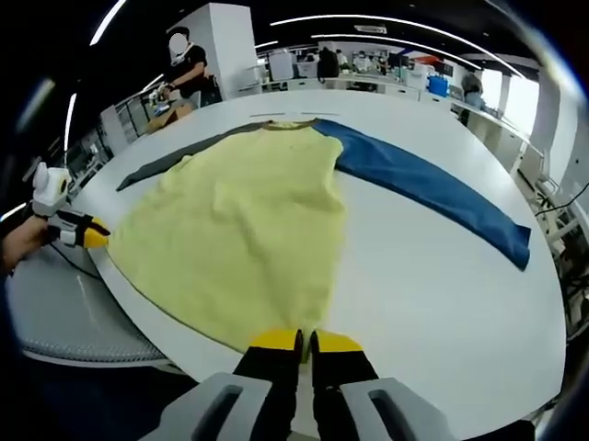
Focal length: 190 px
Q1. The point at (271, 72) and the point at (207, 172): which is further from the camera? Tell me briefly.
A1. Probably the point at (271, 72).

Q2. 150 mm: is the point at (253, 207) farther than that from the camera?
A2. yes

Q3. Could you check if the point at (342, 276) is closer to the camera than 300 mm?
A3. yes

Q4. Estimate how far from the lens the point at (209, 141) is. (in mm) Tell me briefly.
A4. Approximately 389 mm.

Q5. how far away is the point at (386, 145) from the camera in this shot
(in mm) Answer in a sentence.
A5. It's 279 mm away.

Q6. I'd like the distance from the camera to the point at (297, 352). (in mm) Answer in a sentence.
A6. Its depth is about 82 mm.

Q7. What's the length of the vector from the point at (209, 141) to the point at (207, 172)? (in mm) Answer in a sentence.
A7. I'd say 201 mm.

